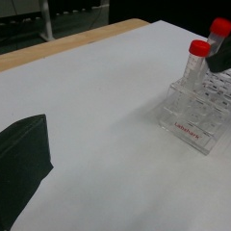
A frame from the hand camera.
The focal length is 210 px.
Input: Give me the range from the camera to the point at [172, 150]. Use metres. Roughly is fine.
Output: 0.27
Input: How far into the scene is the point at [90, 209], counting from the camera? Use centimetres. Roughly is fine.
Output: 21
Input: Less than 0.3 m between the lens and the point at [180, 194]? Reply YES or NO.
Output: YES
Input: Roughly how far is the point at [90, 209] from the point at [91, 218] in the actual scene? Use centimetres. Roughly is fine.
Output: 1
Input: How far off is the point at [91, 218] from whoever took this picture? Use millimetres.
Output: 205
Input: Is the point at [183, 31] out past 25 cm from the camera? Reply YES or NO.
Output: YES
